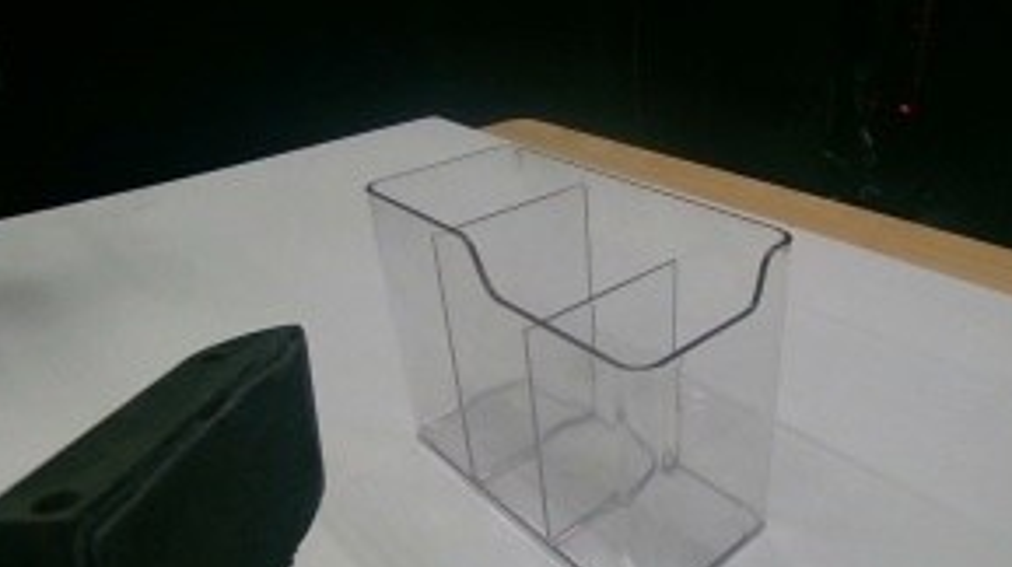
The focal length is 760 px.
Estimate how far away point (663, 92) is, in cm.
173.1
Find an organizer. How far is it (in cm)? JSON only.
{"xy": [583, 369], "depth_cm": 18.5}
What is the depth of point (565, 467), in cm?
21.0
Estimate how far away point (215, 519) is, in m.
0.069
